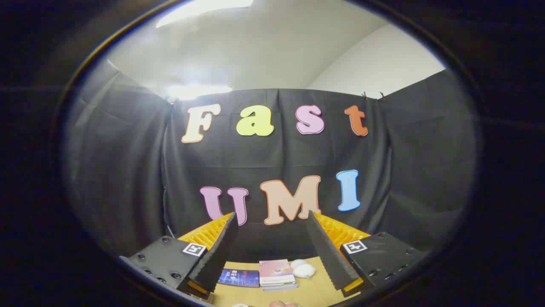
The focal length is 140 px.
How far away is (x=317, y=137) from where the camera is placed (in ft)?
2.893

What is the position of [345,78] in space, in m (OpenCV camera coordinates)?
(0.834, -1.128, 1.275)

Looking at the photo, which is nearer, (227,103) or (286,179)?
(286,179)

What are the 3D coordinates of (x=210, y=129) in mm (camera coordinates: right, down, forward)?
(-458, -231, 872)

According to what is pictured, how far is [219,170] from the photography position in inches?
31.16

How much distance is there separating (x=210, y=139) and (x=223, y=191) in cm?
40.0

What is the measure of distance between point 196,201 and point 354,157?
108.6cm

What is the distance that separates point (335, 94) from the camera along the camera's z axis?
102.7 centimetres

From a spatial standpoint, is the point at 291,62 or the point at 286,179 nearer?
the point at 286,179

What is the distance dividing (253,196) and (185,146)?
2.022ft

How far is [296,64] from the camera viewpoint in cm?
173.1

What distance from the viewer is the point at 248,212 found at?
0.737 meters

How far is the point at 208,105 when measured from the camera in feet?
3.098

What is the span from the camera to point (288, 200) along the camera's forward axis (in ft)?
2.470

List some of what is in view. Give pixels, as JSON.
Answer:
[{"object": "flat dark-blue glossy booklet", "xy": [239, 277]}, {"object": "smooth pale wooden desk", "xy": [316, 289]}]

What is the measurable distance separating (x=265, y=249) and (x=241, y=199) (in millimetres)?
401

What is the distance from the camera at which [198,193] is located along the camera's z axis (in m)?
0.749
